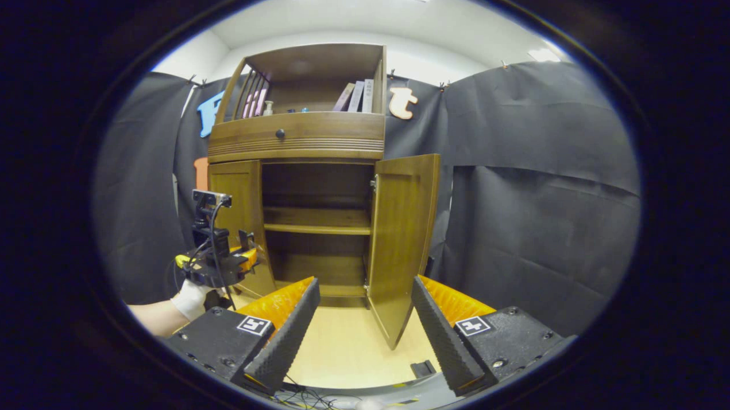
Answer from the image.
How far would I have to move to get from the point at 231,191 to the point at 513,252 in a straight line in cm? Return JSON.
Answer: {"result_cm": 110.7}
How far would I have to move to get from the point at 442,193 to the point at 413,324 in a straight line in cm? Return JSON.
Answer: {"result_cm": 96.3}
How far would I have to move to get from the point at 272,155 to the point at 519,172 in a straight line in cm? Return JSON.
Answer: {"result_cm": 95.8}
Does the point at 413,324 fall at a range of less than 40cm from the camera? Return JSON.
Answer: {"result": false}
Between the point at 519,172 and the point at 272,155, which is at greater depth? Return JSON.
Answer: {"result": "point at 519,172"}
